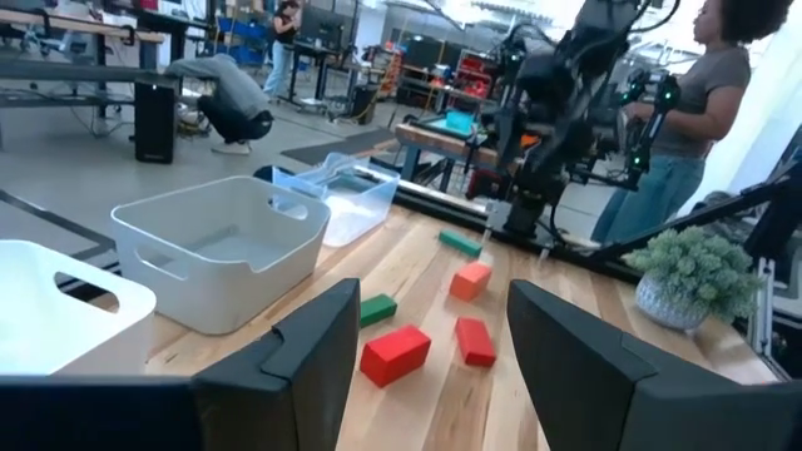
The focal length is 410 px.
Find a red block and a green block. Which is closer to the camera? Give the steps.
Red block: pixel (394, 352), depth ≈ 35.3 cm
Green block: pixel (453, 238), depth ≈ 67.8 cm
Comparison: 35.3 < 67.8
Answer: red block
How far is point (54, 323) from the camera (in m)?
0.295
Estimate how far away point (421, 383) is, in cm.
36.1
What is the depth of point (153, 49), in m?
3.637
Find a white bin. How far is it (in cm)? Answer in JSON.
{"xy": [223, 264], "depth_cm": 32.2}
